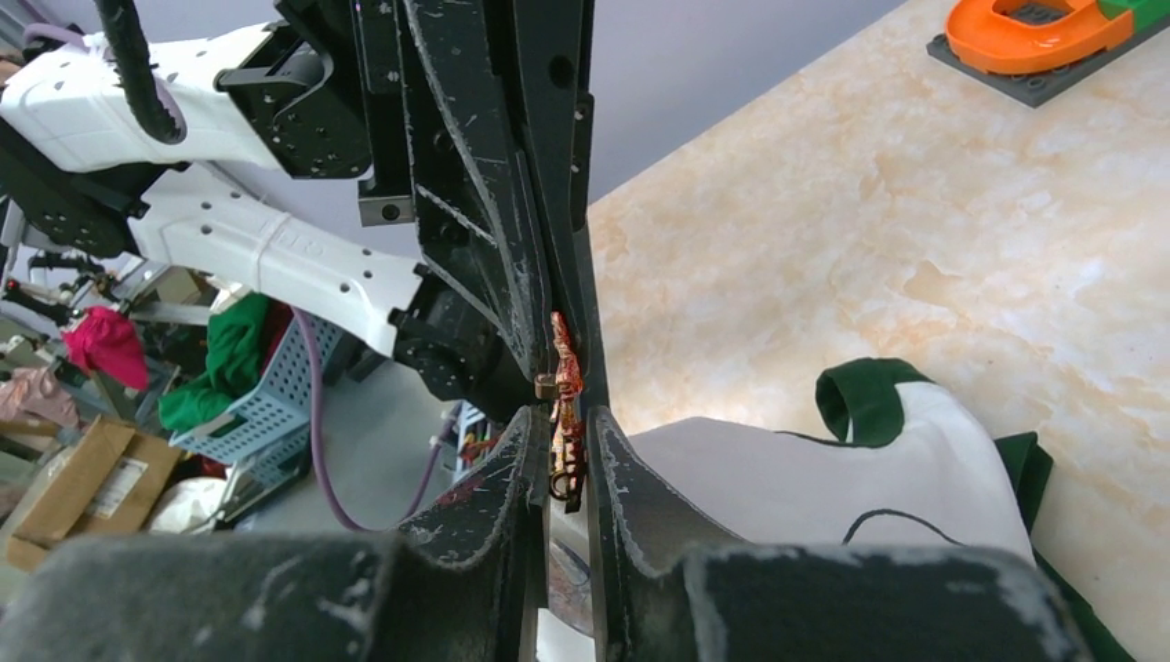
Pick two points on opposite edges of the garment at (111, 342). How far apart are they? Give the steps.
True span ≈ 24.0 cm
Edge pixels: (102, 370), (121, 316)
Apparent span = sqrt((121 - 102)^2 + (370 - 316)^2) = 57 px
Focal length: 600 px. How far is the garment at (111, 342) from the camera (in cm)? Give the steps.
Distance = focal length * true span / apparent span = 600 * 24.0 / 57 = 252.6 cm
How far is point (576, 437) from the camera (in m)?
0.135
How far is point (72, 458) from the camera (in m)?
1.177
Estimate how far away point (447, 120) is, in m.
0.154
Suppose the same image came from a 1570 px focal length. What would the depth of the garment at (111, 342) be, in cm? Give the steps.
Distance = focal length * true span / apparent span = 1570 * 24.0 / 57 = 661.1 cm
